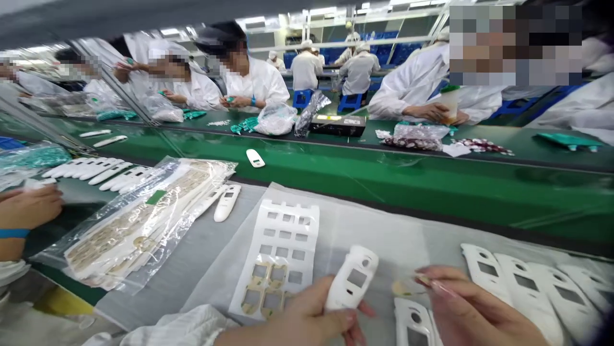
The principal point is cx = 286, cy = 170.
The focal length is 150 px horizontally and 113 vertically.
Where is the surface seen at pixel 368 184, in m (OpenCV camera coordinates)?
(0.424, 0.093, 0.773)

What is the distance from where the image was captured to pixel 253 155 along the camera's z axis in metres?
0.572

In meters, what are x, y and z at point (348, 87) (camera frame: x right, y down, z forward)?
(1.047, -1.875, 2.520)

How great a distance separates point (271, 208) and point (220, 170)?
262 mm

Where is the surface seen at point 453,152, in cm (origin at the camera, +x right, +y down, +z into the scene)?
(60.9, -8.9, 54.5)

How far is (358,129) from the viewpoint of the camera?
640 millimetres

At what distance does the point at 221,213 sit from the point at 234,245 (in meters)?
0.109

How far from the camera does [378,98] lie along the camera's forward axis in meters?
0.805

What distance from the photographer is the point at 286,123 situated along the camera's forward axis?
0.659m

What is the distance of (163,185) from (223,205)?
23.5 centimetres

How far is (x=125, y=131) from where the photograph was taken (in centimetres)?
117.3

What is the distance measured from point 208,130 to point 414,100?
43.99 inches

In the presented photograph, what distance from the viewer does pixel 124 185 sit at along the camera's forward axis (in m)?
0.461

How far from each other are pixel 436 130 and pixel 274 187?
62.1 centimetres

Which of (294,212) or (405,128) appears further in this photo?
(405,128)

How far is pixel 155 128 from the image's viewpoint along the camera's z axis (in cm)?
91.5

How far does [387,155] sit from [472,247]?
0.451m

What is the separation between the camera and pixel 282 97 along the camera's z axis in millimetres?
886

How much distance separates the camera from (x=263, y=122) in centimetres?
65.2
